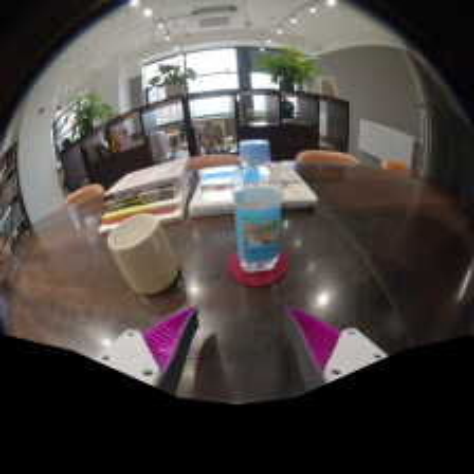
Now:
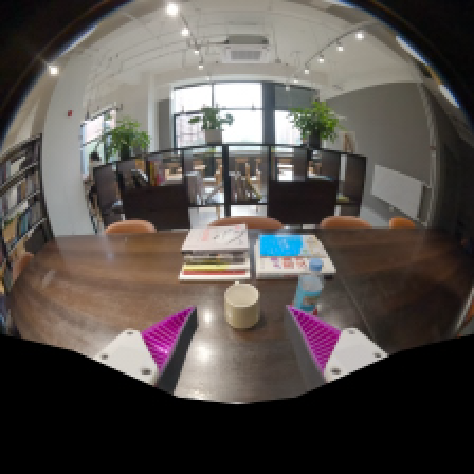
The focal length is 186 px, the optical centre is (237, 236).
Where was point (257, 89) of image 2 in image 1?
[231, 55]
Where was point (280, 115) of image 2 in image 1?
[257, 76]
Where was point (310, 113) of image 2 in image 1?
[279, 57]
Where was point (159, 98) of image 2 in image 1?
[130, 76]
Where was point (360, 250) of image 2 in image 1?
[352, 182]
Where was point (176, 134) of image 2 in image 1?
hidden
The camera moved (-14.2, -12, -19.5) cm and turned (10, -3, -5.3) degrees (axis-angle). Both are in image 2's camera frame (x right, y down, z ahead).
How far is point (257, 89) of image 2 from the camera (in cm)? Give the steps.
In image 1: (231, 55)
Lens distortion: too large to triangulate
Depth by eye ≈ 452.4 cm
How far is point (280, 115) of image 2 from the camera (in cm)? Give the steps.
In image 1: (257, 76)
Lens distortion: too large to triangulate
Depth by eye ≈ 490.4 cm
